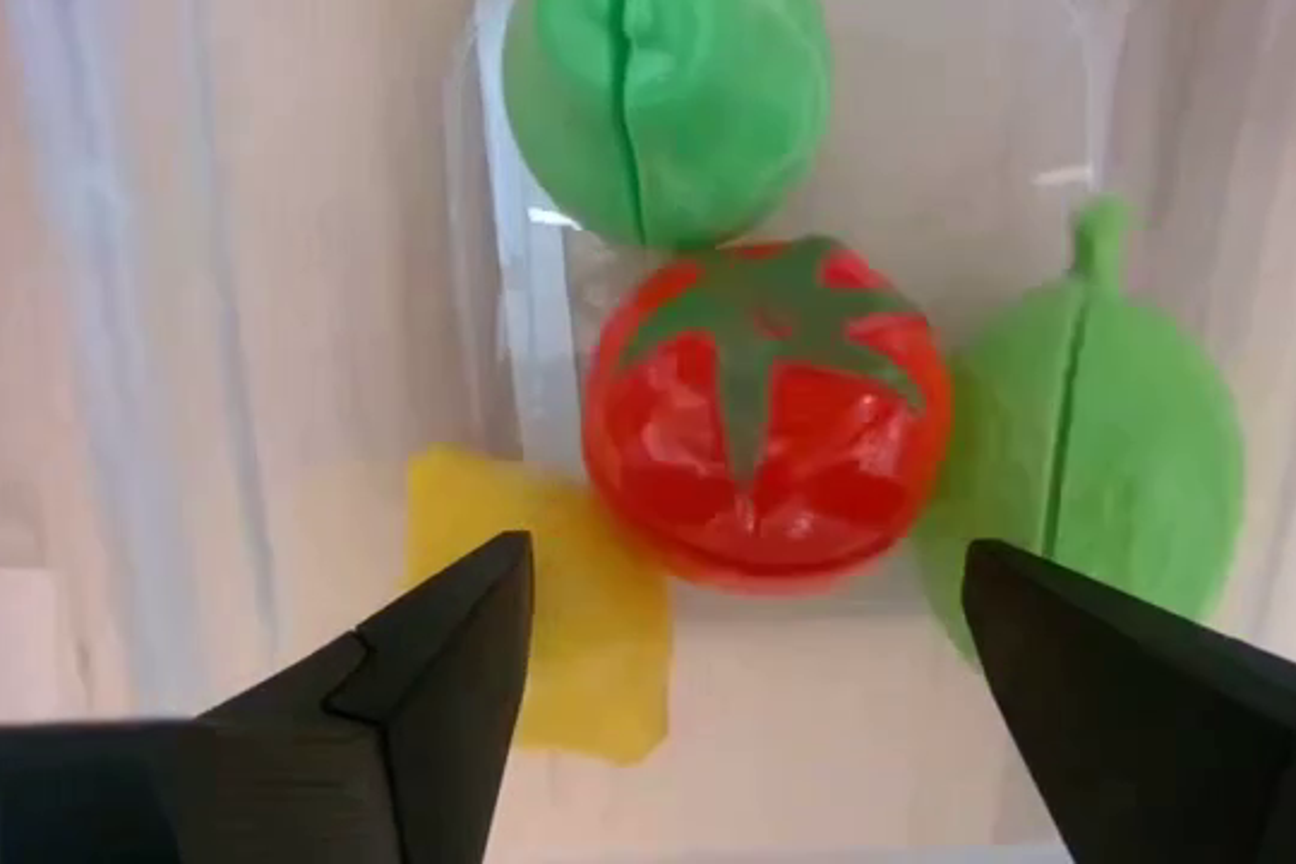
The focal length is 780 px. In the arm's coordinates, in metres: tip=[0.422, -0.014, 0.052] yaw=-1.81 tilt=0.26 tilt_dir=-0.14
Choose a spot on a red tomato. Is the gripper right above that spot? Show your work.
Red tomato: at (764, 423)
Spot straight below the gripper: (747, 573)
Gap right in the picture ≈ 0.001 m
Gap up in the picture ≈ 0.022 m
Picture right, in the arm's axes = (cos(yaw), sin(yaw)) = (cos(-1.81), sin(-1.81)) = (-0.237, -0.972)
Picture up, in the arm's axes = (-sin(yaw), cos(yaw)) = (0.972, -0.237)
Move = gap right × picture right + gap up × picture up = 0.001 × (-0.237, -0.972) + 0.022 × (0.972, -0.237) = (0.021, -0.006) m
Target = tip + move = (0.422, -0.014) + (0.021, -0.006) = (0.443, -0.020) m
Distance to move = √(0.021² + (-0.006)²) = 0.022 m
Lined up (within 0.02 m)? 0.022 ≥ 0.02, so no
